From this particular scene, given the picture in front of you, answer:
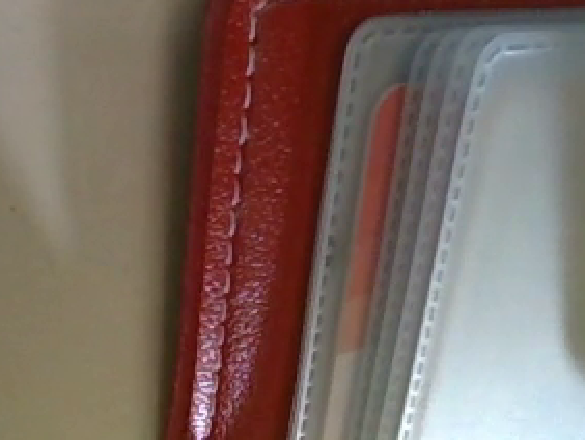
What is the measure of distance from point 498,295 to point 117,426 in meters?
0.042

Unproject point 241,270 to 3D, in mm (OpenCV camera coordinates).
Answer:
(-5, 5, 75)

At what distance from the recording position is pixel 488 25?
7.6 cm

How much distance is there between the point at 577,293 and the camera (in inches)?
3.78

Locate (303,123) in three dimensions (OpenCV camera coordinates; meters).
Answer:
(0.001, -0.008, 0.073)

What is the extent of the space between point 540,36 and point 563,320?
0.035 meters

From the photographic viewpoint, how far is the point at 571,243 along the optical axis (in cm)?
9.2

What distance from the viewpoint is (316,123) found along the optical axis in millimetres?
73

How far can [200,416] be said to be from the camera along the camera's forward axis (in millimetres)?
81

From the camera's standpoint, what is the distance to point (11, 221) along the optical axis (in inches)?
2.61

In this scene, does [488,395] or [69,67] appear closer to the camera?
[69,67]

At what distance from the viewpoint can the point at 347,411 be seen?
88 millimetres

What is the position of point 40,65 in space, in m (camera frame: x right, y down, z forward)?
(-0.020, -0.012, 0.063)

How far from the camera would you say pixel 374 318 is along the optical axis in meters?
0.084

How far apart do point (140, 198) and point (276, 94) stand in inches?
0.60

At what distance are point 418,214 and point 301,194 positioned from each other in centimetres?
1.2

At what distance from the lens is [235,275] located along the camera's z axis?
7.5 cm

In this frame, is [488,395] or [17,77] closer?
[17,77]
